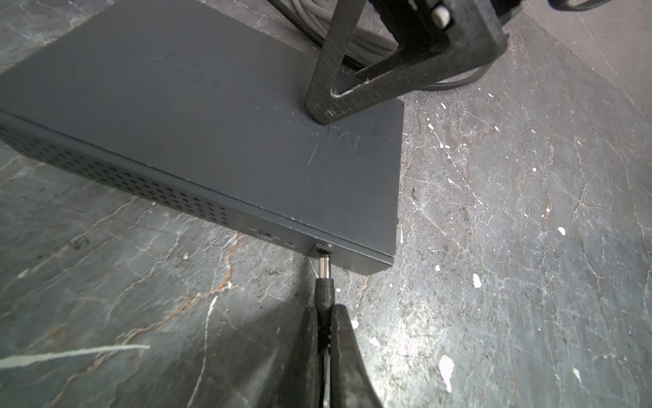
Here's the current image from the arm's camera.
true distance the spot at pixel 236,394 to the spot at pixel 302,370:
3.6 centimetres
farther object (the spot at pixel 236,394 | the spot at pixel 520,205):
the spot at pixel 520,205
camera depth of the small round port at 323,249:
9.8 centimetres
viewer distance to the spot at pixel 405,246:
13.2 centimetres
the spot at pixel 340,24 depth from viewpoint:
9.4 centimetres
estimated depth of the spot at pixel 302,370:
6.7 centimetres
